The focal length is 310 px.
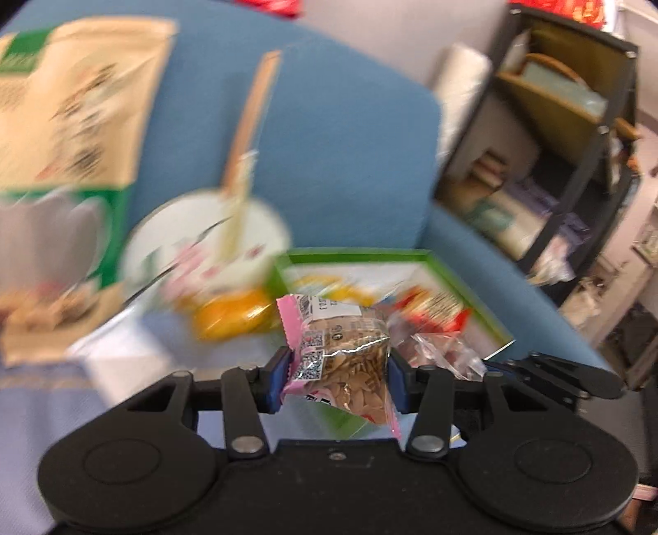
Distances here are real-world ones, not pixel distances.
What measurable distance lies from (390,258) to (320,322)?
12.97 inches

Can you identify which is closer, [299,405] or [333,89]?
[299,405]

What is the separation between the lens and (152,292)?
0.940 feet

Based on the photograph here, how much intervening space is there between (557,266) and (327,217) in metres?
0.673

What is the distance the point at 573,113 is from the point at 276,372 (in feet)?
2.133

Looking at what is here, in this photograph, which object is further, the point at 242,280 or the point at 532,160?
the point at 532,160

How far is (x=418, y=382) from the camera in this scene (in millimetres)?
106

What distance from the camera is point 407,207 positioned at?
46.6 centimetres

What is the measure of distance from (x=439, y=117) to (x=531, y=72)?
269 millimetres

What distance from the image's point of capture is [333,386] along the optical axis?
0.136 metres

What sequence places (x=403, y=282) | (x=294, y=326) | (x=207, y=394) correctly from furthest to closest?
1. (x=403, y=282)
2. (x=294, y=326)
3. (x=207, y=394)

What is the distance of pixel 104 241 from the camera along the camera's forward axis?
0.202 metres

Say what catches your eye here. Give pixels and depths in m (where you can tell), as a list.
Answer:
- round fan [206,251]: 0.303 m
- seed packet [341,358]: 0.137 m
- green tray [465,288]: 0.456 m
- tall paper bag [78,103]

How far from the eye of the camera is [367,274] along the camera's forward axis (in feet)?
1.497

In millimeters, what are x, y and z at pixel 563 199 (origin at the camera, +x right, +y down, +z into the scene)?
(386, -143, 408)

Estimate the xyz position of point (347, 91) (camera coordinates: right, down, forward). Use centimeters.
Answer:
(1.1, -24.2, 33.1)

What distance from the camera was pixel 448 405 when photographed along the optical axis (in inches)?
2.98

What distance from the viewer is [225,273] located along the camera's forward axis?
0.329 m
